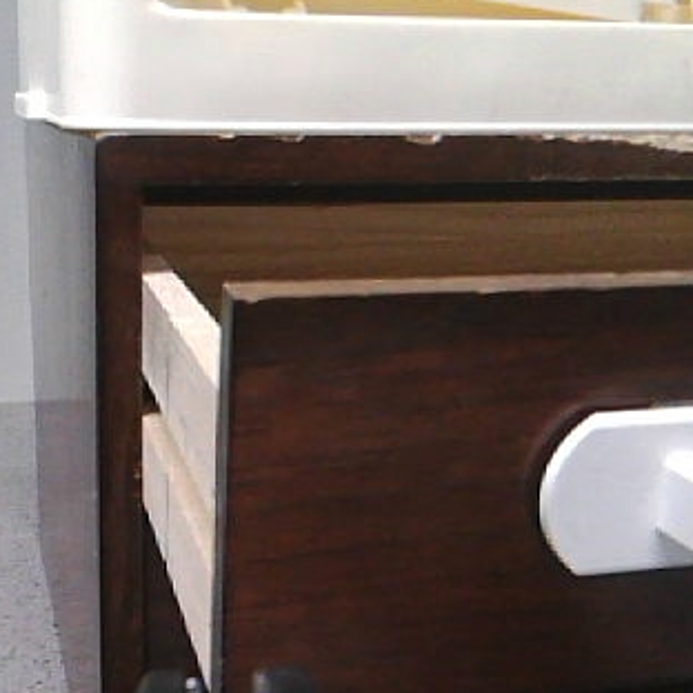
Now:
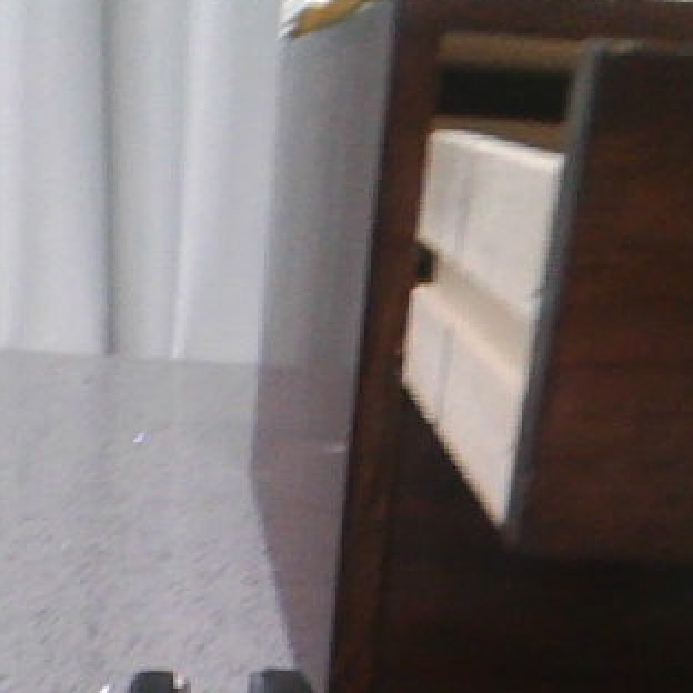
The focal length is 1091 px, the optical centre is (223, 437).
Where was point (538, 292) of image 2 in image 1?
[214, 494]
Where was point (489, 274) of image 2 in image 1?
[186, 450]
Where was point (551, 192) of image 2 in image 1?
[215, 407]
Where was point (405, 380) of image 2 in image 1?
[144, 504]
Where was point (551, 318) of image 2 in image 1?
[223, 527]
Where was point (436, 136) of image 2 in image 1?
[146, 278]
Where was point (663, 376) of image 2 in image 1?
[327, 566]
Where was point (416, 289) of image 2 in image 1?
[144, 418]
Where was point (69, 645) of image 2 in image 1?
out of view
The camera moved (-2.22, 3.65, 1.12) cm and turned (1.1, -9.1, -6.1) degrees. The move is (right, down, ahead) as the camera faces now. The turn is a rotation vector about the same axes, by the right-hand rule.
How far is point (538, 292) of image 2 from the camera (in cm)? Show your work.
Same point in image 1: (214, 494)
Lens distortion: small
Without the rotation = (214, 494) rotated by (-1.1, 9.1, 6.1) degrees = (381, 524)
Parallax in y = 524 - 292 = 232 px
Pixels from centre = 524 - 437 = 87 px
Depth = (focal length * move down - pixels from centre * move ahead) / parallax = (1091 * 3.65 - 87 * 1.12) / 232 = (3982.15 - 97.44) / 232 = 3884.71 / 232 = 16.7 cm
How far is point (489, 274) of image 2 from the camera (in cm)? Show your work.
Same point in image 1: (186, 450)
Lens distortion: small
Without the rotation = (186, 450) rotated by (-1.1, 9.1, 6.1) degrees = (357, 476)
Parallax in y = 476 - 274 = 202 px
Pixels from centre = 476 - 437 = 39 px
Depth = (focal length * move down - pixels from centre * move ahead) / parallax = (1091 * 3.65 - 39 * 1.12) / 202 = (3982.15 - 43.68) / 202 = 3938.47 / 202 = 19.5 cm
